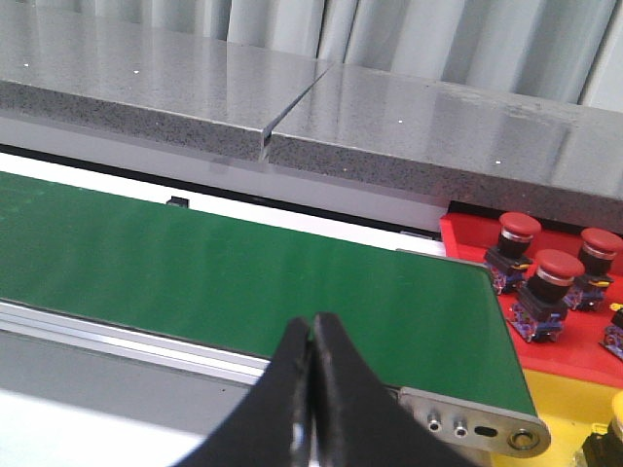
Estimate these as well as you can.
### what depth is the yellow tray at [569, 413] at
Report lengths in centimetres.
Close to 34.3 cm.

### Depth estimate for the green conveyor belt at [233, 282], please. Report lengths in centimetres.
Close to 32.0 cm.

### What's the camera depth reading for the red tray at [466, 238]? Report lengths in centimetres.
Depth: 56.0 cm.

